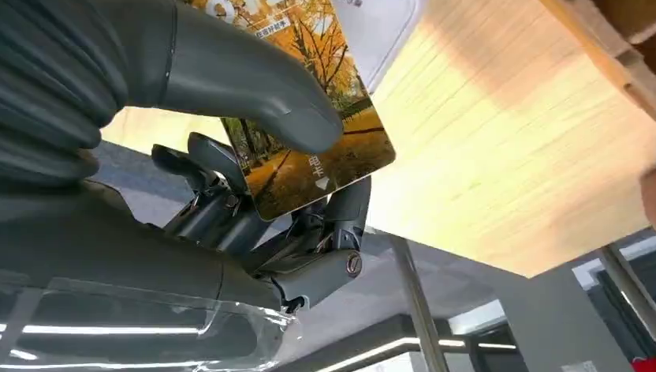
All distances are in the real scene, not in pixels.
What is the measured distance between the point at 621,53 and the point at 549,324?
96.8 cm

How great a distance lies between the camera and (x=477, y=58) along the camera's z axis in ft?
0.63

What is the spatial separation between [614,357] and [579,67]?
847 millimetres

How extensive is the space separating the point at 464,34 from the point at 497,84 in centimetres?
4.8

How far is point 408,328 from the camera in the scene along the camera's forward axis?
2.83 metres

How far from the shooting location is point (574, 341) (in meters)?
0.80

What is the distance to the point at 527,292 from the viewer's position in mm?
906

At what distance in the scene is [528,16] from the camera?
0.576 ft

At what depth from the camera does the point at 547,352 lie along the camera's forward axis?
2.662 ft

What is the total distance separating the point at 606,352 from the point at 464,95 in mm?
880

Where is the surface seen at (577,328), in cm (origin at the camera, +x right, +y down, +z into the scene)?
(60.0, 34.3, 80.6)

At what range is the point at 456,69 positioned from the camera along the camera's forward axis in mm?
194

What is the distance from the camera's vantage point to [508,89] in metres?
0.21

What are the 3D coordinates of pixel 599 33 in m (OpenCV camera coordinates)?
(0.072, -0.040, 0.089)

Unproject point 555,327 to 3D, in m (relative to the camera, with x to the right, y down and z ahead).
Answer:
(0.562, 0.349, 0.830)

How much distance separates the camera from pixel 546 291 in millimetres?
886
